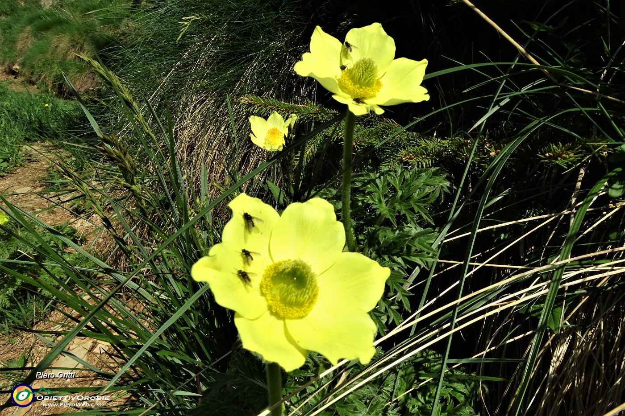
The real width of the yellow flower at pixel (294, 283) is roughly 5.8 centimetres.
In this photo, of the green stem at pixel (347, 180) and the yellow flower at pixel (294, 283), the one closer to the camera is the yellow flower.
